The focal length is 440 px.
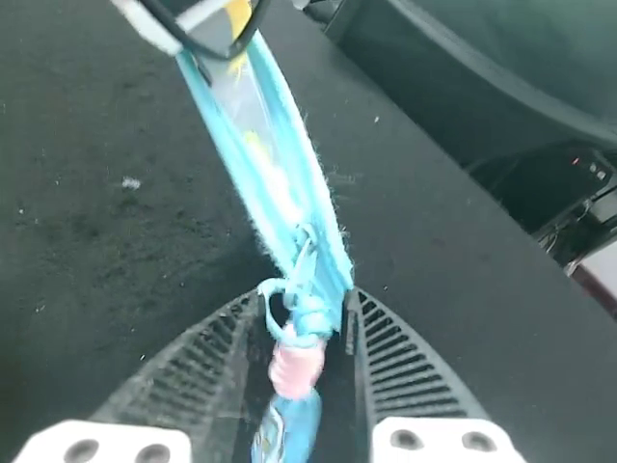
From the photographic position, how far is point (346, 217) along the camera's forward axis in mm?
385

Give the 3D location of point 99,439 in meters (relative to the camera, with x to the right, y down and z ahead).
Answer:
(-0.035, 0.036, 0.075)

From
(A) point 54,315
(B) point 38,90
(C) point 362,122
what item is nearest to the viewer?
(A) point 54,315

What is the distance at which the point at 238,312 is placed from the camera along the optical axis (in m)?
0.121

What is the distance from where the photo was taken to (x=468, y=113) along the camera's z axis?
575 mm

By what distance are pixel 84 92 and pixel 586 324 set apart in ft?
1.644

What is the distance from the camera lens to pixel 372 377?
0.093 meters

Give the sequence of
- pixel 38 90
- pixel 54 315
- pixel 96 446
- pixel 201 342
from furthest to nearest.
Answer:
pixel 38 90, pixel 54 315, pixel 201 342, pixel 96 446

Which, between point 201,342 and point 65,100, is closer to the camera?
point 201,342

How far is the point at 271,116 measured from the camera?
149 millimetres

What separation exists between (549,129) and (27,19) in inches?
22.86

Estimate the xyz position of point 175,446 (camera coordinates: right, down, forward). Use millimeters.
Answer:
(-21, 37, 74)

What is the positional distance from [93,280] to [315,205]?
18.8cm

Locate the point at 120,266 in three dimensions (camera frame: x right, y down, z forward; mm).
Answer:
(-119, 26, 284)

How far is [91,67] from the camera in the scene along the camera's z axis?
1.212ft

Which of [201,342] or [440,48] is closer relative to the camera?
[201,342]

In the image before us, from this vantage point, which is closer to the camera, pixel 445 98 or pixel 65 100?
pixel 65 100

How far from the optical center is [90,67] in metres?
0.369

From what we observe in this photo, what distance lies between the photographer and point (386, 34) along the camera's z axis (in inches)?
21.38

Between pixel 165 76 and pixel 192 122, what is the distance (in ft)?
0.185

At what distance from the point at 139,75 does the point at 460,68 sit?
1.215 ft

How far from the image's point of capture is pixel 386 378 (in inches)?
3.65

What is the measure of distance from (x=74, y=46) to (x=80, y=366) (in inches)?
10.83
